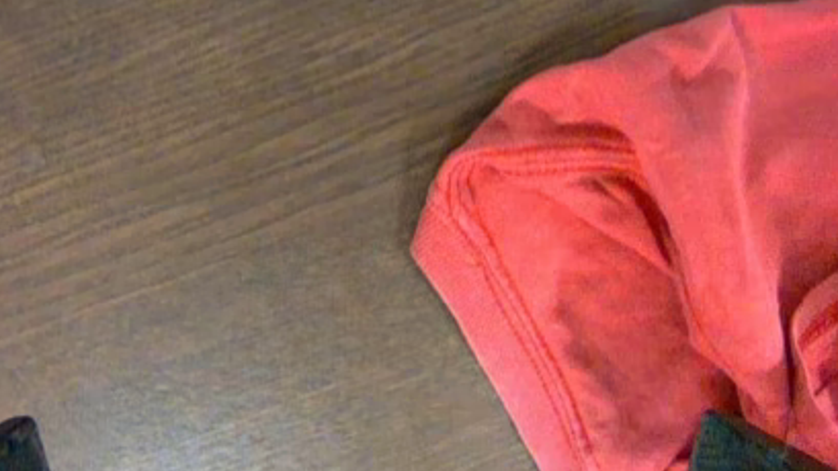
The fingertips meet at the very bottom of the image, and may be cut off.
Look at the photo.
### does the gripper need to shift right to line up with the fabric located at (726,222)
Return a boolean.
True

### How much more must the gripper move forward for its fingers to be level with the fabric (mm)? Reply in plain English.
The axial distance from the jaws to the fabric is 108mm.

